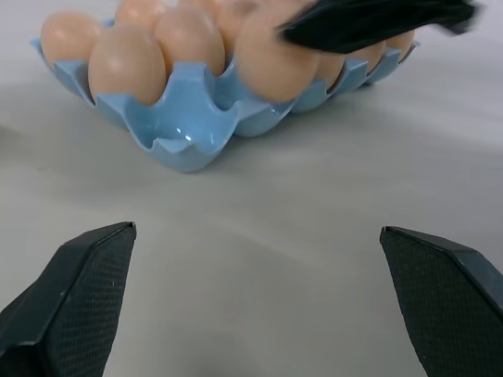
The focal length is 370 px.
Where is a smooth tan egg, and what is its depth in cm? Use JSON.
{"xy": [69, 33], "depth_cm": 17.9}
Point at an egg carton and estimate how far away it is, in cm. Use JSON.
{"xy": [203, 109], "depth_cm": 17.6}
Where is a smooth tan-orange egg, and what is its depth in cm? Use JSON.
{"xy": [142, 8], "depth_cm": 19.9}
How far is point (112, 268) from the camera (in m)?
0.084
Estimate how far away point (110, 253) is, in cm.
8.3
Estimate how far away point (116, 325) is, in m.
0.087
